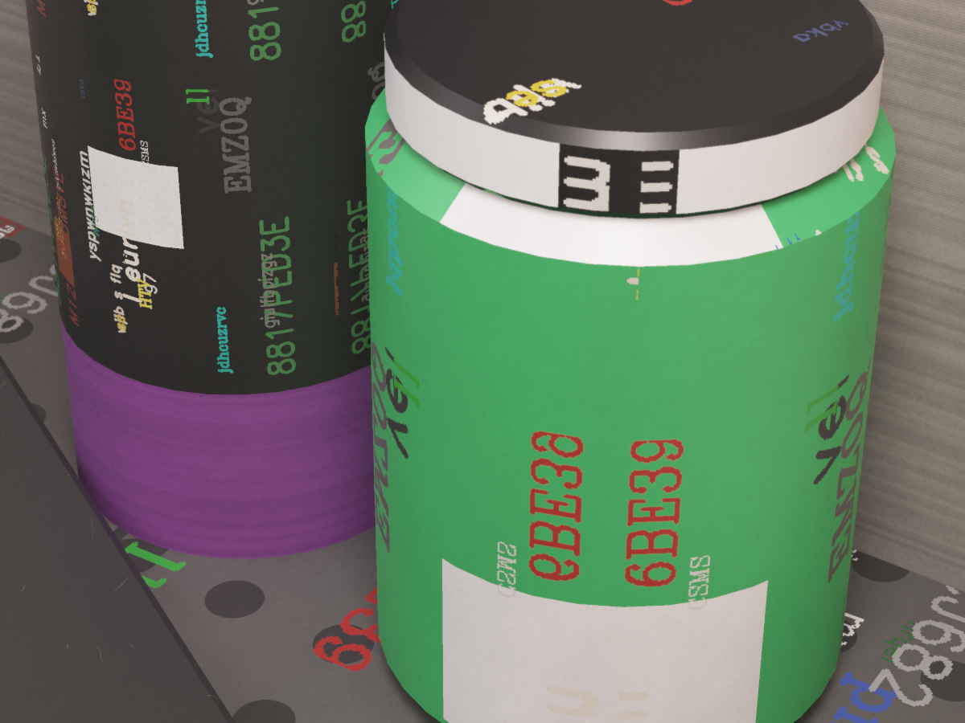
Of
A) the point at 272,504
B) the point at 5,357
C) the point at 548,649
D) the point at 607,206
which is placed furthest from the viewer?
the point at 5,357

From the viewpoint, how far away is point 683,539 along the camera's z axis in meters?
0.396

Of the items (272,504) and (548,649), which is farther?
(272,504)

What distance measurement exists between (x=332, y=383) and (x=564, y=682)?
8.6 cm

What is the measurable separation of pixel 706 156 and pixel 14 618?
0.170m

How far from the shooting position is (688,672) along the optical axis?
41.3cm

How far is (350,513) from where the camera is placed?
0.487 metres

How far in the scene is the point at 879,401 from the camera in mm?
467

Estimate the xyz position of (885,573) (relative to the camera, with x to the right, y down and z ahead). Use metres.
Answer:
(0.081, 0.042, 0.481)

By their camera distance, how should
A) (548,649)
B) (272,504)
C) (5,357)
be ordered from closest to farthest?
(548,649) → (272,504) → (5,357)

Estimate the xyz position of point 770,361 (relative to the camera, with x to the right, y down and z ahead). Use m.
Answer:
(0.046, 0.000, 0.382)

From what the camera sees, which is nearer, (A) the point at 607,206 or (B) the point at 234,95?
(A) the point at 607,206

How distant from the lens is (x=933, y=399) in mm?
459

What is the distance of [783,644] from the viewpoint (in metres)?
0.421

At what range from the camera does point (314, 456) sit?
0.474m

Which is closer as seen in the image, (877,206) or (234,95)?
(877,206)

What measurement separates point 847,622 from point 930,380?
5.1 centimetres

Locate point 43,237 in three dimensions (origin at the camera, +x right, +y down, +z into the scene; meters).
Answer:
(-0.108, -0.031, 0.592)

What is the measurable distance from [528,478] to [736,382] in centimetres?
3.8

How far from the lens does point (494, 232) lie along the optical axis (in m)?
0.372

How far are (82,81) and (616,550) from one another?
13.1 centimetres

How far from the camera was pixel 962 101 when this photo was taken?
425mm

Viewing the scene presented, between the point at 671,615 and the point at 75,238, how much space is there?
0.457ft
